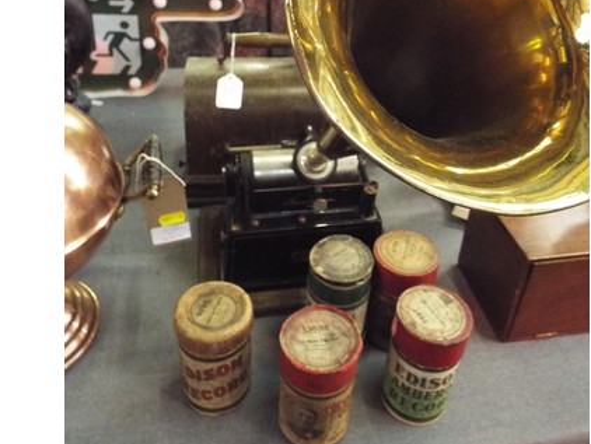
The red and cream cylinder tin at pixel <425, 352> is approximately 2 inches in width.
A ruler laid along the red and cream cylinder tin at pixel <425, 352> would read about 4 inches.
Of the wooden case at pixel <530, 272> and the edison record canister at pixel <317, 376>, nearest the camera position is the edison record canister.
